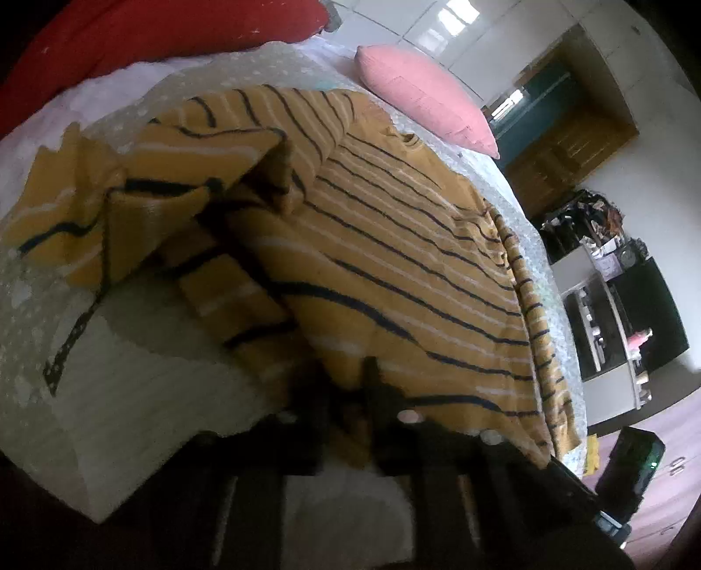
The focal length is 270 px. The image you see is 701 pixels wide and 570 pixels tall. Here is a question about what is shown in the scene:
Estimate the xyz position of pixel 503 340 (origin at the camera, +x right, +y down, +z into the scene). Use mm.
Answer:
(159, 48, 237)

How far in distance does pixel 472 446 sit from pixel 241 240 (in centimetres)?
12.8

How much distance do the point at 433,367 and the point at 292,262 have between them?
10.9 centimetres

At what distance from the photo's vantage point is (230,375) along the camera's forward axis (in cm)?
10.6

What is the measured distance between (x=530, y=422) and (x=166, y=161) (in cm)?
32.6

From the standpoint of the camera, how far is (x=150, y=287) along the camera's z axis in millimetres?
101

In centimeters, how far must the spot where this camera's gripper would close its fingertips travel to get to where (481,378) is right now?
12.9

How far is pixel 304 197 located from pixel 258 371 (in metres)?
0.121

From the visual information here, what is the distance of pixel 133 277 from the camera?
9.7 cm

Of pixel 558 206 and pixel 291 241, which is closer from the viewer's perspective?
pixel 291 241

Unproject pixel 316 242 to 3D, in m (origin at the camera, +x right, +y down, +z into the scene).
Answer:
(-0.019, -0.033, 0.168)

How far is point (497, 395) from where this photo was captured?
0.191 m

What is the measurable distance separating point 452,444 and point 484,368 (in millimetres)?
159

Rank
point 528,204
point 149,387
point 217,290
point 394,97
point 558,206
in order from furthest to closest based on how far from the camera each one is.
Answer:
point 528,204 > point 558,206 > point 394,97 > point 217,290 > point 149,387

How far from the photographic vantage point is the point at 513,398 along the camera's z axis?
20.2 cm

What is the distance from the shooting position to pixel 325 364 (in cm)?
11.4

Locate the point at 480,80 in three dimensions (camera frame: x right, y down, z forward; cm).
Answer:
(105.0, -167.3, 140.6)

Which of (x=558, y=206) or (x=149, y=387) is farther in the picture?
(x=558, y=206)

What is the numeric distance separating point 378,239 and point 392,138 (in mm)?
238

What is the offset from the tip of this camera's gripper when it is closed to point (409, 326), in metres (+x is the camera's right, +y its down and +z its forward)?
(0.042, -0.013, 0.045)

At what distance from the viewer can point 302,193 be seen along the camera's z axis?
173 mm

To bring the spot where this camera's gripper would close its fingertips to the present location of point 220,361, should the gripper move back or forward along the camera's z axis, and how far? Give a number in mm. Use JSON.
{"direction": "back", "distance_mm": 24}

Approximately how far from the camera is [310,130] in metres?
0.188

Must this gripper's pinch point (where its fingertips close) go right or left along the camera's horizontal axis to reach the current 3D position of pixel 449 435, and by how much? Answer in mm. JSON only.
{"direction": "right", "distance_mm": 32}

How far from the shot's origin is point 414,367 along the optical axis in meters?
0.142

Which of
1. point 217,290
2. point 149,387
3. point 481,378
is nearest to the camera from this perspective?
point 149,387

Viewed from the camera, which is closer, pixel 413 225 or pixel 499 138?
pixel 413 225
